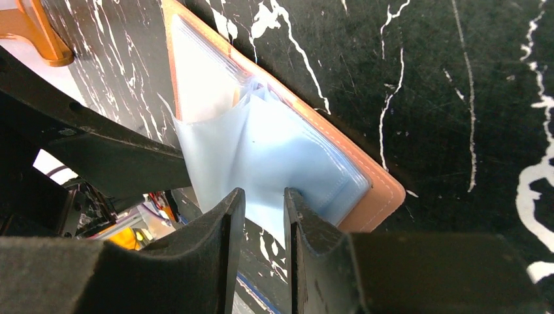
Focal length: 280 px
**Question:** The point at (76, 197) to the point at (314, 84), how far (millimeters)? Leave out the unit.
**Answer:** 161

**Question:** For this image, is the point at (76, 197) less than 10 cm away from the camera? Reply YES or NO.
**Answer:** NO

